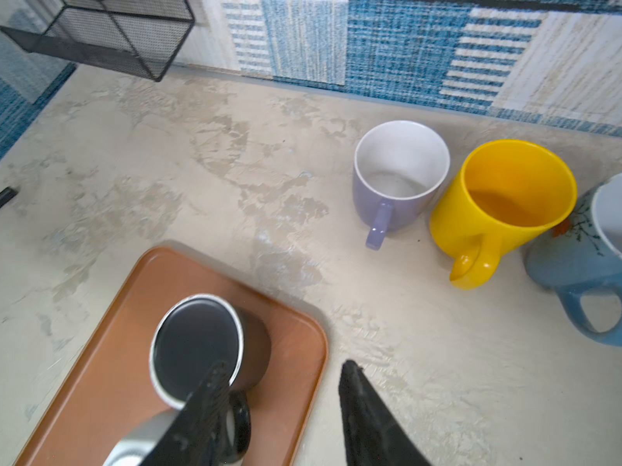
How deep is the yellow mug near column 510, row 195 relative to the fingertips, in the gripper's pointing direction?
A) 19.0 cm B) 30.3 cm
A
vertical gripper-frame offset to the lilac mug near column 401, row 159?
Up by 1.8 cm.
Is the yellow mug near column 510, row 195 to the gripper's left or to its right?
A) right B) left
A
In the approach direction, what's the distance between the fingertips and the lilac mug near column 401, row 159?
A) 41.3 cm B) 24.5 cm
B
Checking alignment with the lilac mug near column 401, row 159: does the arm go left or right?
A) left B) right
B
